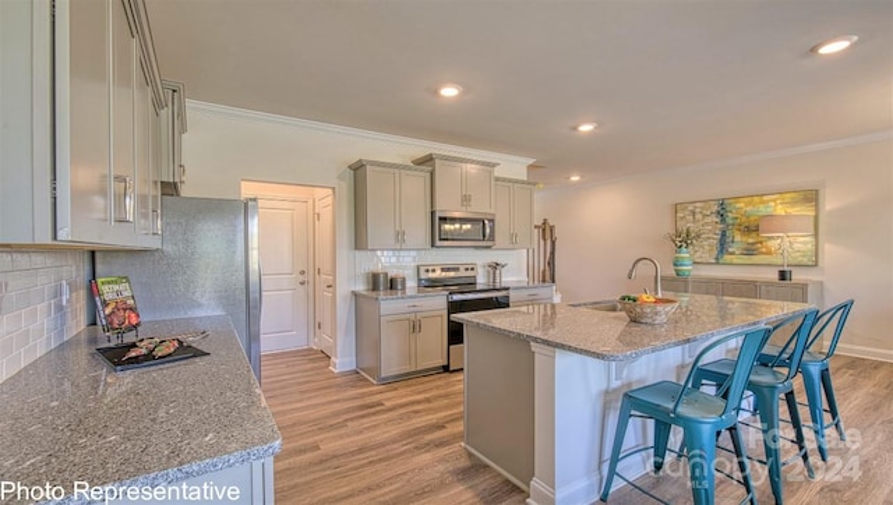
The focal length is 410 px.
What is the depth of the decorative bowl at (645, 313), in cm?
211.7
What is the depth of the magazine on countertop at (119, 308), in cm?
189.9
